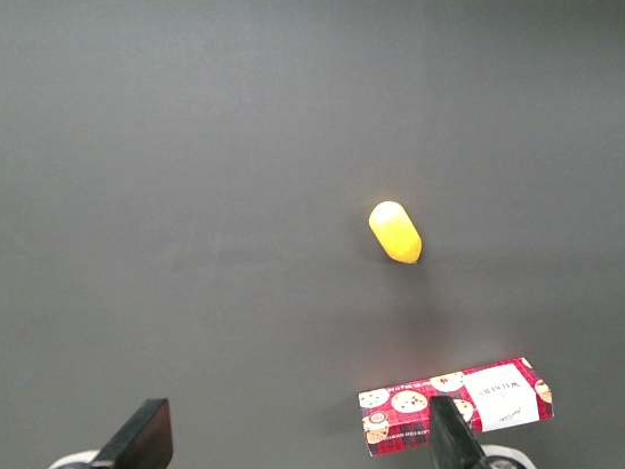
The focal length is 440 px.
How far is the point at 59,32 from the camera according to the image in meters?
0.550

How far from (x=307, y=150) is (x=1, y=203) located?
40.3cm

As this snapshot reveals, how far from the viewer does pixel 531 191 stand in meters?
0.563

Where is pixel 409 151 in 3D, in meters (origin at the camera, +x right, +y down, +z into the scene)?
(0.122, -0.104, 0.558)

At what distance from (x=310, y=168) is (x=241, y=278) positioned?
0.171 m

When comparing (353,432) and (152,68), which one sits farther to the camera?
(353,432)

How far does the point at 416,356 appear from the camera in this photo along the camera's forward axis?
1.977 ft

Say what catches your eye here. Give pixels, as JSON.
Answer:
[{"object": "long red cookie box", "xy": [458, 403]}]

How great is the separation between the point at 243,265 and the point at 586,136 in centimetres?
46.8

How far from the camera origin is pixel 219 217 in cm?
58.3

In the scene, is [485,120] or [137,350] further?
[137,350]

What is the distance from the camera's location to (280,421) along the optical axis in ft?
2.062

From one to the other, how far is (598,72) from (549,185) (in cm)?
14.5

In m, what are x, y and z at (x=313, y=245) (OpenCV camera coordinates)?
(0.002, 0.015, 0.584)

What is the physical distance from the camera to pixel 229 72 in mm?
549

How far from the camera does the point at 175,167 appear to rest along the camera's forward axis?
0.573m

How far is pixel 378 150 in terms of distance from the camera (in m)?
0.560
